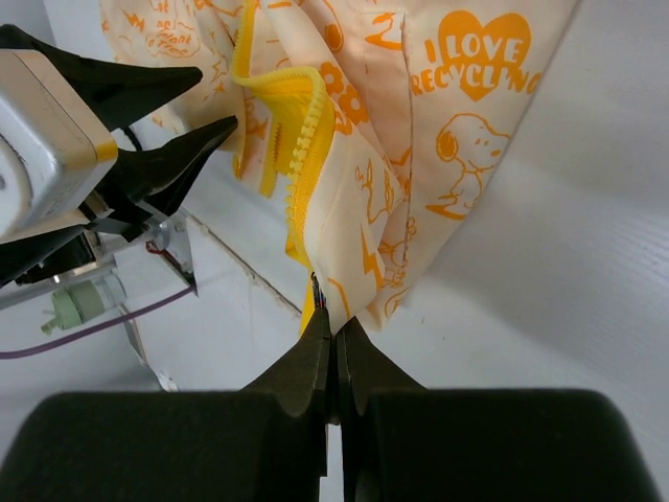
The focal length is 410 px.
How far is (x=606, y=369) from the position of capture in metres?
0.18

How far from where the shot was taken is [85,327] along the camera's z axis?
0.98m

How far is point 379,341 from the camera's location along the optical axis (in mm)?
300

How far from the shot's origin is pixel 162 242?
1.756 feet

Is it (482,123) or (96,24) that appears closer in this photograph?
(482,123)

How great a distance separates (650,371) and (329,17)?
21.7 centimetres

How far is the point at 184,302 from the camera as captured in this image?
0.60 metres

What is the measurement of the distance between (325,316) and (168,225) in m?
0.44

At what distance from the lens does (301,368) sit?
89 millimetres

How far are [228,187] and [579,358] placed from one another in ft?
1.00

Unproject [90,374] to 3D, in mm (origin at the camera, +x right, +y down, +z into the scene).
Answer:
(-665, 314, 1075)

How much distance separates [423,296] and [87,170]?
0.18 m

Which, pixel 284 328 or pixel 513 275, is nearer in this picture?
pixel 513 275

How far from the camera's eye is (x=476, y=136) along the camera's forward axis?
17.9 cm

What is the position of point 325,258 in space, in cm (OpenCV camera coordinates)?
(-0.5, 0.1, 11.8)

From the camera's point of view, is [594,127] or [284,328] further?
[284,328]

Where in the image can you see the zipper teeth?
(303, 136)

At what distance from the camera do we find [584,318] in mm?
184
